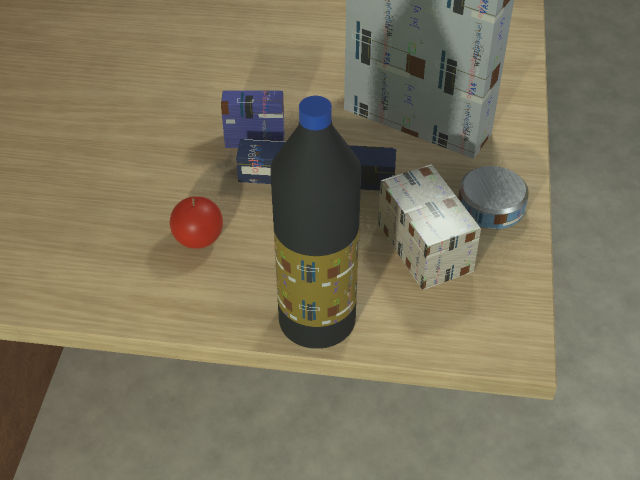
the box at (428, 226) z-depth:
1111 mm
estimated depth of the surface at (317, 346):
1088 mm
larger camera distance the bottle at (316, 229) or the can at (494, 196):
the can
estimated depth of the surface at (183, 1):
1547 mm
distance from camera to the surface at (362, 178):
1245 mm
the surface at (365, 19) minus the surface at (406, 367) depth:
166 mm
sensor-to-surface at (624, 242) distance:
2260 mm
